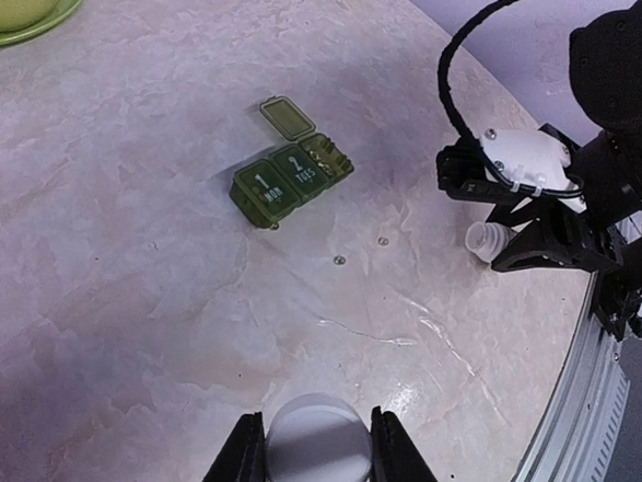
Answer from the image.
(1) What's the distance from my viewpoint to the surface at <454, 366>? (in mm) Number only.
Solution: 262
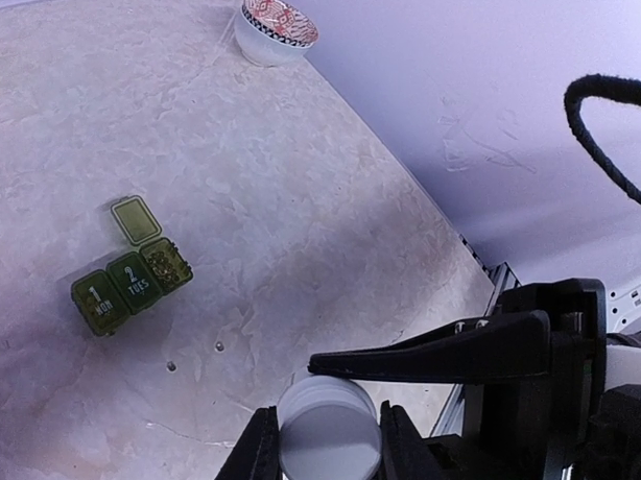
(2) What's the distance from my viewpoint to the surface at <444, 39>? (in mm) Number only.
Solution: 513
